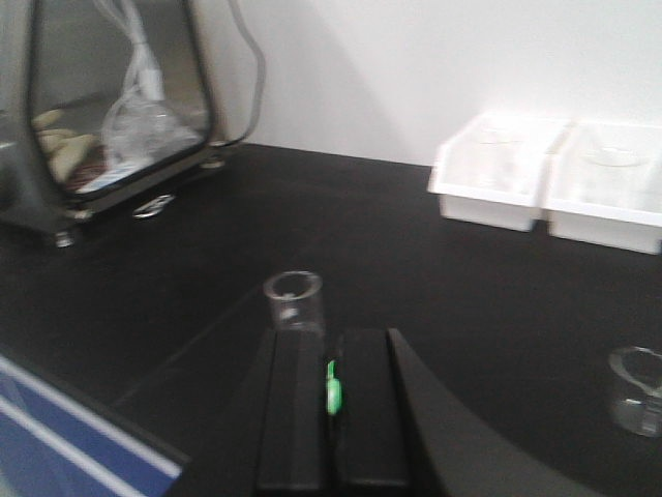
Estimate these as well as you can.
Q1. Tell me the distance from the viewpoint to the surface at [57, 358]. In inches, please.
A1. 24.1

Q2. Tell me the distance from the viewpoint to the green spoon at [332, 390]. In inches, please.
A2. 3.9

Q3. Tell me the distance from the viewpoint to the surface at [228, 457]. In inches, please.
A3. 2.9

